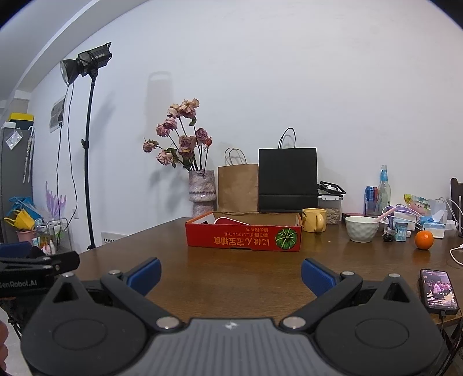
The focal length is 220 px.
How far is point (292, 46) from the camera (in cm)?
85.7
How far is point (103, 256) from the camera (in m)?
0.519
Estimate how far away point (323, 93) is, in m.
0.861
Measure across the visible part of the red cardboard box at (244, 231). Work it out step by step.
True size ≈ 32.0 cm
Edges: (186, 230), (301, 232)
Size in the image = √((301 - 186)² + (232 - 230)²) = 115 px
